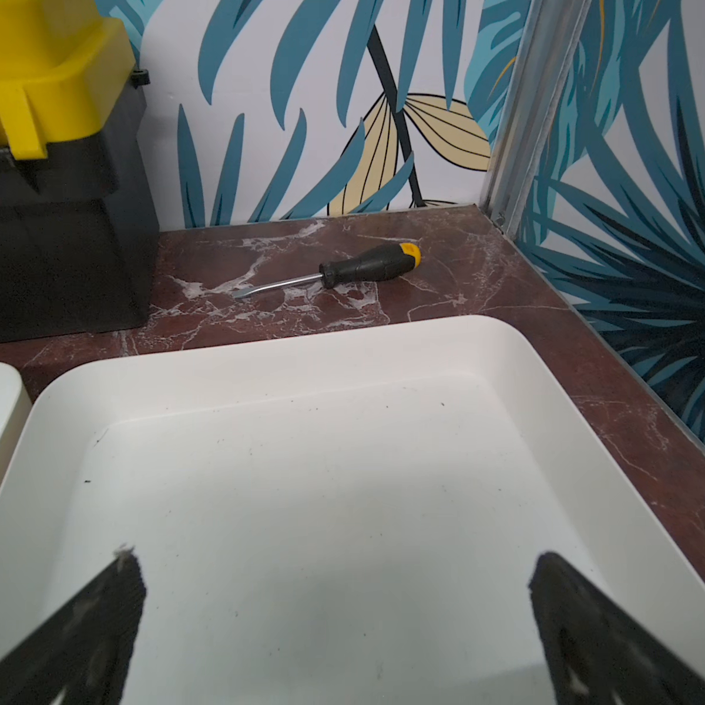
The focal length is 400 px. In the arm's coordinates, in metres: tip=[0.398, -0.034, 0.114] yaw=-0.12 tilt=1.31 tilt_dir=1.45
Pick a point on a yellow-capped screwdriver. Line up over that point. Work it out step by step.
Yellow-capped screwdriver: at (348, 268)
Spot straight below the gripper: (332, 674)
Gap right in the picture ~ 0.009 m
Gap up in the picture ~ 0.255 m
Picture right, in the arm's axes = (cos(yaw), sin(yaw)) = (cos(-0.12), sin(-0.12)) = (0.993, -0.120)
Picture up, in the arm's axes = (-sin(yaw), cos(yaw)) = (0.120, 0.993)
Move = gap right * picture right + gap up * picture up = 0.009 * (0.993, -0.120) + 0.255 * (0.120, 0.993) = (0.040, 0.252) m
New position = tip + move = (0.398, -0.034) + (0.040, 0.252) = (0.438, 0.218) m
Length of the move = sqrt(0.040**2 + 0.252**2) = 0.255 m
Lined up before moving (within 0.02 m)? 0.255 >= 0.02, so no
